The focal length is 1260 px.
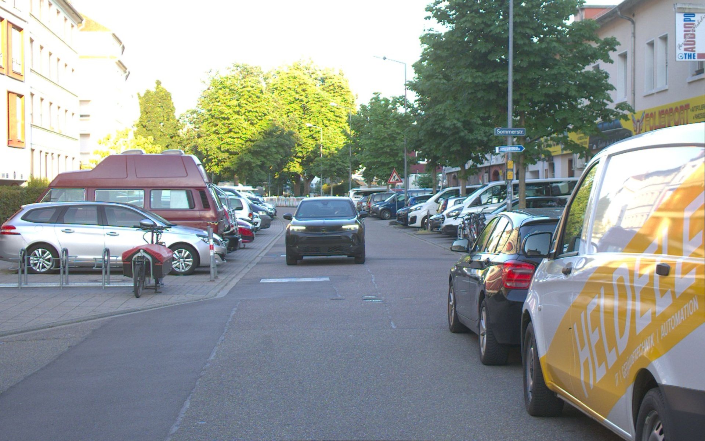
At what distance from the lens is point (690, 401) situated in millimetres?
5139

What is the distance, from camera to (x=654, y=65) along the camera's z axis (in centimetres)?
4142

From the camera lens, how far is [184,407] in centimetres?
941

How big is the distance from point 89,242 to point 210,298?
6.13m

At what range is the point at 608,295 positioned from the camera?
6.48 metres

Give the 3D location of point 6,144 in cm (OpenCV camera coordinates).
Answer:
(-1698, -351, 6207)

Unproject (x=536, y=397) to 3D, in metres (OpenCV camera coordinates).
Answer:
(1.32, 1.28, 8.93)

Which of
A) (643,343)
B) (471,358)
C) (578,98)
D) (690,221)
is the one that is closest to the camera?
(690,221)

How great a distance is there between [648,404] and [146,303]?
535 inches

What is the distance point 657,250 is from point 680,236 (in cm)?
31

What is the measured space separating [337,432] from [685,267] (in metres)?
3.55

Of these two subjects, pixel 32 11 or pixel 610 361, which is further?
pixel 32 11

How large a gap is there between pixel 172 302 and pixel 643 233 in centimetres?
1342

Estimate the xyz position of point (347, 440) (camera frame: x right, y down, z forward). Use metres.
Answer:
(-0.02, 1.42, 8.06)

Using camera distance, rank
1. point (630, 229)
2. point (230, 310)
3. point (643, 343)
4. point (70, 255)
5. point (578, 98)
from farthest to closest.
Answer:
point (578, 98) > point (70, 255) > point (230, 310) > point (630, 229) > point (643, 343)

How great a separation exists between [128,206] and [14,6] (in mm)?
40475

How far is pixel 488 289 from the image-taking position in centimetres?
1094

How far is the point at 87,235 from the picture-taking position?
978 inches

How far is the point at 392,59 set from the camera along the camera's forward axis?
64155 millimetres

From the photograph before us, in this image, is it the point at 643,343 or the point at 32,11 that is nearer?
the point at 643,343

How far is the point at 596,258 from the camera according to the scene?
7073 millimetres

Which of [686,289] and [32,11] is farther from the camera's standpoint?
[32,11]

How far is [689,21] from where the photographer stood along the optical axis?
110 ft
